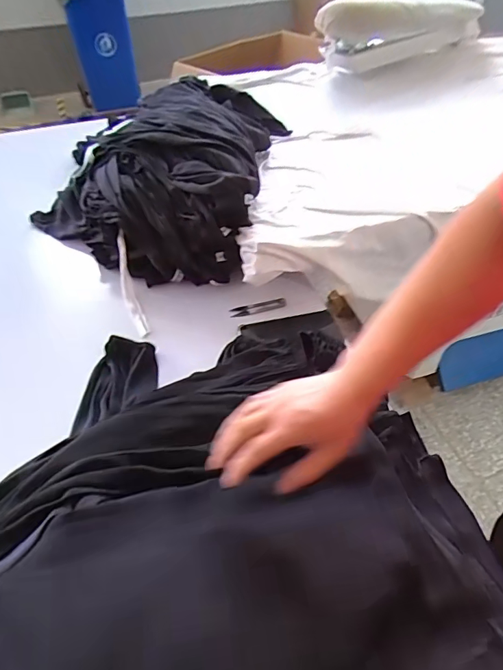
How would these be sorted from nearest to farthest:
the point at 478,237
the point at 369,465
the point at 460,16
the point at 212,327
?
the point at 478,237 → the point at 369,465 → the point at 212,327 → the point at 460,16

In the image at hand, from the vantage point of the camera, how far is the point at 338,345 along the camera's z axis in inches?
26.23

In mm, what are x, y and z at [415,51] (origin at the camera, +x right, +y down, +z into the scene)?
(496, -858, 1353)

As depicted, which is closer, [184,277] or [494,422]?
[184,277]

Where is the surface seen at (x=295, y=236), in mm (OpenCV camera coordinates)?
(73, -166, 750)

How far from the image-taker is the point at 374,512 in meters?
0.51

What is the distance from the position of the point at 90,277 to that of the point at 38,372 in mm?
426

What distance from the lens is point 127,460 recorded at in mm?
519

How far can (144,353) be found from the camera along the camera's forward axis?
2.366 feet

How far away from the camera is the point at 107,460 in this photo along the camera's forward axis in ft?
1.69

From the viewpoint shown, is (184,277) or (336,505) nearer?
(336,505)

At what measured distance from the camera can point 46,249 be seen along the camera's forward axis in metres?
1.26

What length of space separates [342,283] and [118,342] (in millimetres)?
398

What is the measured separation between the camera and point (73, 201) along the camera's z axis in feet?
3.22

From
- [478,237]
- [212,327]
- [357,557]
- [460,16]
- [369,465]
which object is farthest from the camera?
[460,16]

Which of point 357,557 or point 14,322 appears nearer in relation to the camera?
point 357,557

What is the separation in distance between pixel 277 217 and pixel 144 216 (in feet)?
0.79

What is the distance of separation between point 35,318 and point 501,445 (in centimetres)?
154.7

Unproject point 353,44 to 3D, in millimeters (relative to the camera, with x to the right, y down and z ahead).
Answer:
(286, -811, 1251)

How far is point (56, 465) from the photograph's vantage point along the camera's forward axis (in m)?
0.52

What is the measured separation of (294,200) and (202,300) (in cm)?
25.6

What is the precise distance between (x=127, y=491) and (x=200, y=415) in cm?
12.9

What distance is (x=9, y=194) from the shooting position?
113.9cm
